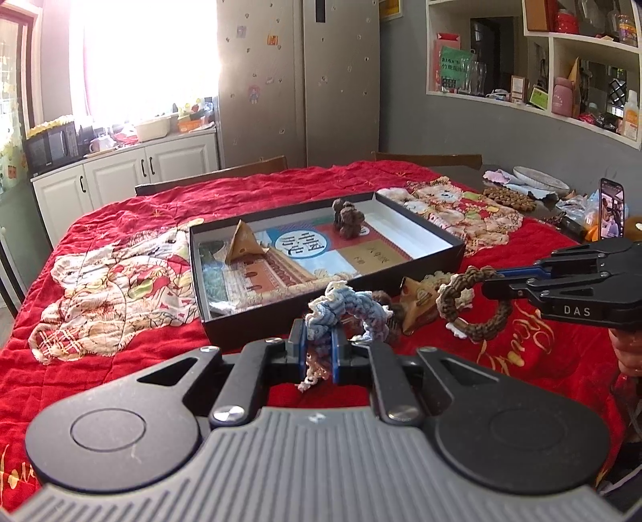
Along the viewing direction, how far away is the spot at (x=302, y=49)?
Maybe 1.282 m.

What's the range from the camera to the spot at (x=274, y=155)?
Looks like 1.511 m.

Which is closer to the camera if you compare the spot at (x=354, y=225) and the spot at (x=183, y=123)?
the spot at (x=354, y=225)

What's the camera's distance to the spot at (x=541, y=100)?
That's 0.762 m.

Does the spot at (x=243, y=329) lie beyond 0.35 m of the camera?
no

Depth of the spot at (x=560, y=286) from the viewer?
Approximately 0.161 m.

